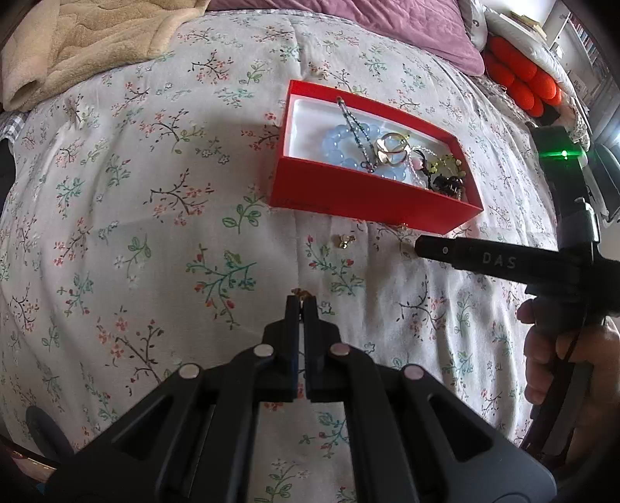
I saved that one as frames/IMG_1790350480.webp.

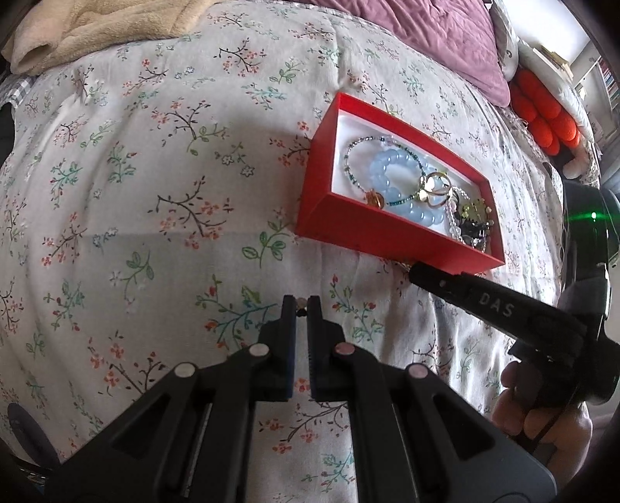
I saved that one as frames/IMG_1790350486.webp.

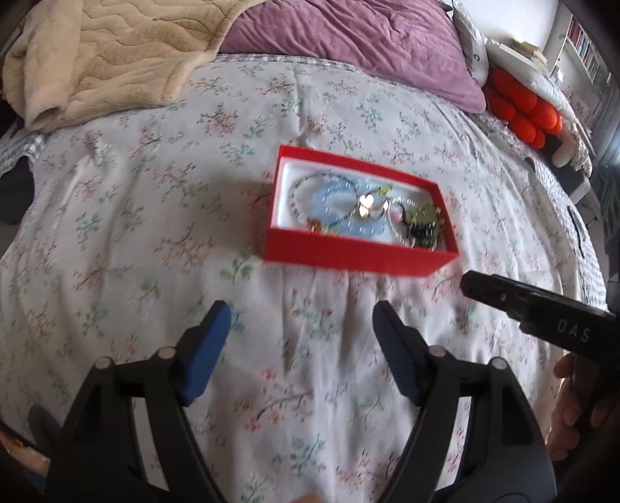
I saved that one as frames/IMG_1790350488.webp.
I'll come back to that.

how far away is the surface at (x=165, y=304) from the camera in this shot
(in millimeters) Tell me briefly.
Around 175 mm.

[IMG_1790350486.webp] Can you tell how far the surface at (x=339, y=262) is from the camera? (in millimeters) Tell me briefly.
Approximately 166 mm.

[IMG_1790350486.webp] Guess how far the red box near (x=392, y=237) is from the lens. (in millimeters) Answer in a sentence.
The red box near (x=392, y=237) sits about 144 mm away.

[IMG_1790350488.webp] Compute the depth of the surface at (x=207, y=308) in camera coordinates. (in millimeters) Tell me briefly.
177 mm.

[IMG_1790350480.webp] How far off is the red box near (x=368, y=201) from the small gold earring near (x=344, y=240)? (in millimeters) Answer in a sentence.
I get 35 mm.

